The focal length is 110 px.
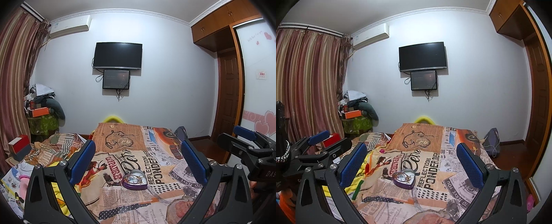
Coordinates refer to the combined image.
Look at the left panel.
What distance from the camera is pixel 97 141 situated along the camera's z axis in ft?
2.328

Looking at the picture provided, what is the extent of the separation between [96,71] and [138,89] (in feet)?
2.372

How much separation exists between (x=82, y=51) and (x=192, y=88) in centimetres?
205.3

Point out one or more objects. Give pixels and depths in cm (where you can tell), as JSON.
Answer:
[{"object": "red box", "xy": [19, 146]}, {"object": "wooden door", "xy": [229, 96]}, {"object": "purple heart-shaped tin", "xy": [135, 179], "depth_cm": 36.8}, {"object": "loose chain necklace", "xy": [107, 143]}]

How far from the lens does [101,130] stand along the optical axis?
32.95 inches

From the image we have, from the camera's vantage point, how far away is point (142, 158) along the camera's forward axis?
1.755 ft

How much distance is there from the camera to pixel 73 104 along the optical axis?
1498mm

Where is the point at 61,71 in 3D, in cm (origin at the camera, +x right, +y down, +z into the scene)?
(-131.8, -67.2, 135.1)

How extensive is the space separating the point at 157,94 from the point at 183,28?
1547 millimetres

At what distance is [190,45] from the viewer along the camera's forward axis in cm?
161.7

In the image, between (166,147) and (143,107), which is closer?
(166,147)

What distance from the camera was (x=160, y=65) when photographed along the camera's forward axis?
63.27 inches

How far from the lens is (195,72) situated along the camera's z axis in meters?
1.730

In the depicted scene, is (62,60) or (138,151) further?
(62,60)

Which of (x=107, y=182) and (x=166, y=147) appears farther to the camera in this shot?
(x=166, y=147)

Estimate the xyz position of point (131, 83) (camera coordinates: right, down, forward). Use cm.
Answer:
(-10.9, -42.1, 159.6)

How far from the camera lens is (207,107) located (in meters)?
1.914

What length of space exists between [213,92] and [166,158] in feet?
6.833
